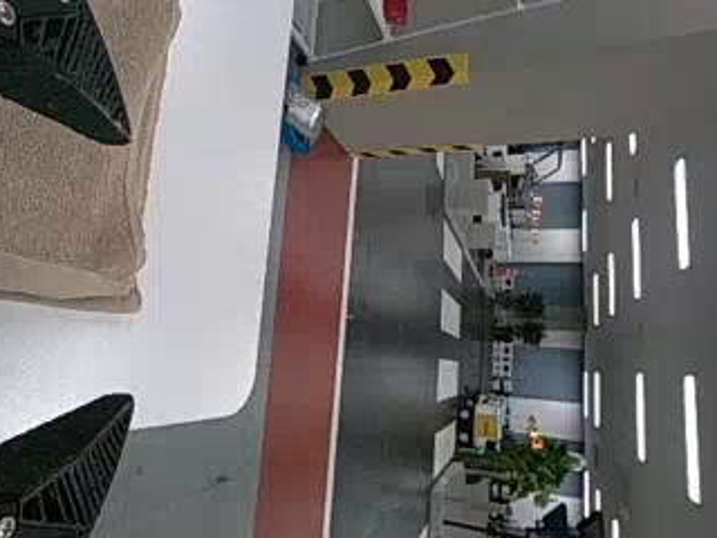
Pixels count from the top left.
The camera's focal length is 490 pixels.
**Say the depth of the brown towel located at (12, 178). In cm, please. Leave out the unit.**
23

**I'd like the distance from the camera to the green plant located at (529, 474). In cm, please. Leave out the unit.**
780

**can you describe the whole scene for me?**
the view is turned on its side, with two black gripper jaws over a white table that has a folded brown cloth on it. beyond the table is a large indoor space with a grey floor, a red strip with a white edge, and a pillar with yellow and black markings. there's also some greenery, equipment and rows of long ceiling lights further back.

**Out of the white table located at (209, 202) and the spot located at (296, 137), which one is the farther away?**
spot located at (296, 137)

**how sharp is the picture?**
a bit soft and grainy, especially in the background

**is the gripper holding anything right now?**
no, the jaws are open and apart

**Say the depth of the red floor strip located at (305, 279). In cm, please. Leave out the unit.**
248

